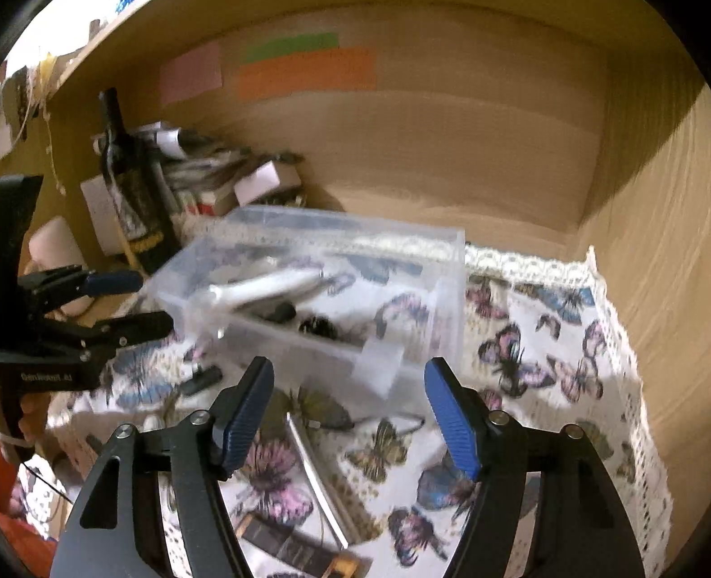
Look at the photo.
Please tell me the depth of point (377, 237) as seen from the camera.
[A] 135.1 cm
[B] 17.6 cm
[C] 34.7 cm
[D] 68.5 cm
[C] 34.7 cm

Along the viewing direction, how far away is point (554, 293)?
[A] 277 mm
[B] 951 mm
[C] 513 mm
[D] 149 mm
[A] 277 mm

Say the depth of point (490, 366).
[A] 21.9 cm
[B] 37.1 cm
[A] 21.9 cm

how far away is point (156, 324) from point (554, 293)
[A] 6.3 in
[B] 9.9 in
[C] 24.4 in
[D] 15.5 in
[D] 15.5 in

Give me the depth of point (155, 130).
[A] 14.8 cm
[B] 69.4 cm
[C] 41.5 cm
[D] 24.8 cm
[D] 24.8 cm

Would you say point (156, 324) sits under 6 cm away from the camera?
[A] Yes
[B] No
[B] No

